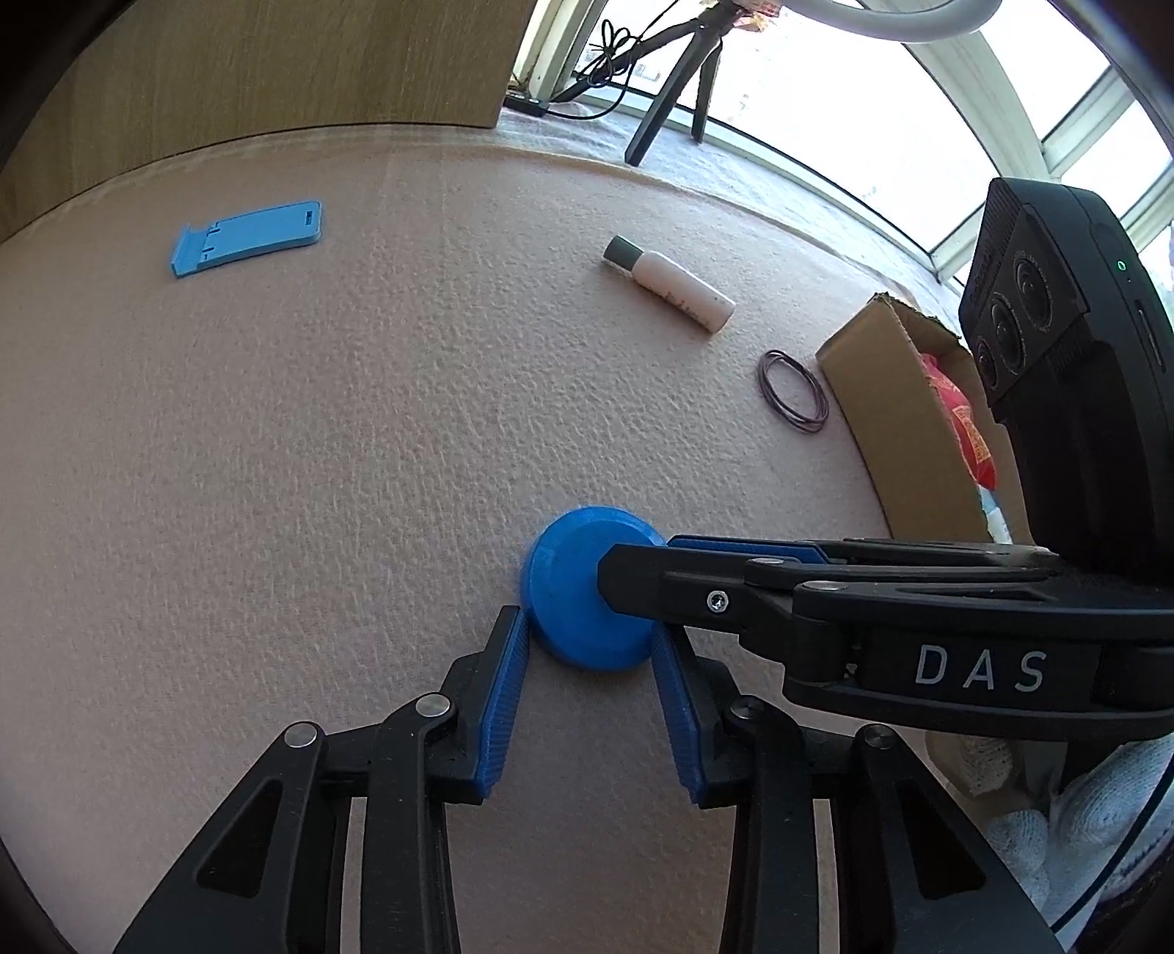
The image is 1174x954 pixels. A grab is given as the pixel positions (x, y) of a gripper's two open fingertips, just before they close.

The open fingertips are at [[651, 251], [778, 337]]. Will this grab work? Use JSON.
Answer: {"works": false, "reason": "misses"}

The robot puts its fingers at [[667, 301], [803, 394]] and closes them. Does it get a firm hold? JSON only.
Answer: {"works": false, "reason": "finger_hits_object"}

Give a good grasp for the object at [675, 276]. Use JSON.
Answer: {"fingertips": [[591, 245], [732, 338]]}

